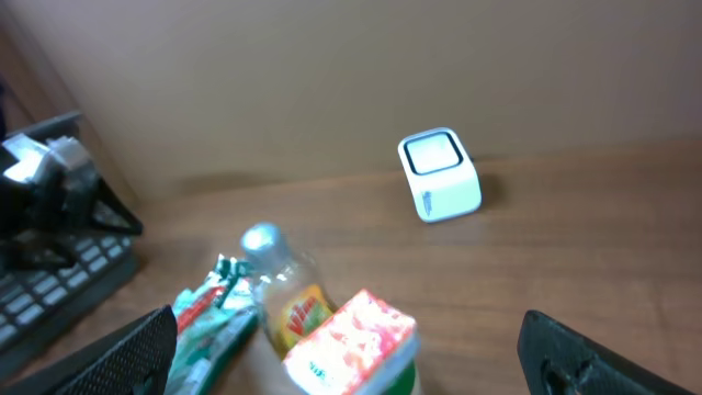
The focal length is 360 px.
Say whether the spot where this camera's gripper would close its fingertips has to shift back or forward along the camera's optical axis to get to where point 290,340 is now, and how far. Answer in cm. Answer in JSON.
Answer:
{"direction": "forward", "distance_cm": 17.9}

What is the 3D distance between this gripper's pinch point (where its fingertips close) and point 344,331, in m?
0.138

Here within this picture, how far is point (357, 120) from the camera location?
655mm

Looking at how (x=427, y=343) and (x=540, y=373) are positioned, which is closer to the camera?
(x=540, y=373)

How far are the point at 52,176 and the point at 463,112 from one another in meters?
0.539

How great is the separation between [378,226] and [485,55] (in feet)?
0.975

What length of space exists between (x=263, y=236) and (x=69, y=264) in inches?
12.54

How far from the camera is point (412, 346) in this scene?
21.5 centimetres

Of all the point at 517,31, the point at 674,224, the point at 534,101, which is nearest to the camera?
the point at 674,224

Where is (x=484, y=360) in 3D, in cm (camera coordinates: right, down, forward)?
(11.4, 13.7, 29.6)

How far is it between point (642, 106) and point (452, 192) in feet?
0.959

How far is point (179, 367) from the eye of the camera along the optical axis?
36.8cm

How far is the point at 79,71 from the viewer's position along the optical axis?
859mm

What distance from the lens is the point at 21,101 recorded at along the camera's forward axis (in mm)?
849

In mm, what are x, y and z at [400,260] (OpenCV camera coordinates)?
(66, 79, 442)

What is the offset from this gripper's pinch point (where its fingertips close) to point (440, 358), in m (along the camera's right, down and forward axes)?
(0.081, 0.107, 0.215)

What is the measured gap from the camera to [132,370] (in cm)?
7.7

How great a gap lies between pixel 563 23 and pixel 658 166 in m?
0.221

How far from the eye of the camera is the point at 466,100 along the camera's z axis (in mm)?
566

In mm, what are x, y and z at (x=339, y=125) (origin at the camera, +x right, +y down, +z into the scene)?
(-15, -135, 676)

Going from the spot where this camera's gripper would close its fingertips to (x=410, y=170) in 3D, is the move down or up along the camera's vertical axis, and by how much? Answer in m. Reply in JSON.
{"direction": "up", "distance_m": 0.071}

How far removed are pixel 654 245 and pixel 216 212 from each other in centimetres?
71.9

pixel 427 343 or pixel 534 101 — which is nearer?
pixel 427 343

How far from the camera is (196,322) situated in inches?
15.13

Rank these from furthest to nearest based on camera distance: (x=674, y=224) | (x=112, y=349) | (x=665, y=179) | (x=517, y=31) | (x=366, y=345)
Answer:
1. (x=517, y=31)
2. (x=665, y=179)
3. (x=674, y=224)
4. (x=366, y=345)
5. (x=112, y=349)

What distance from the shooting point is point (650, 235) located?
1.168 ft

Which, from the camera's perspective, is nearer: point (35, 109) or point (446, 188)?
point (446, 188)
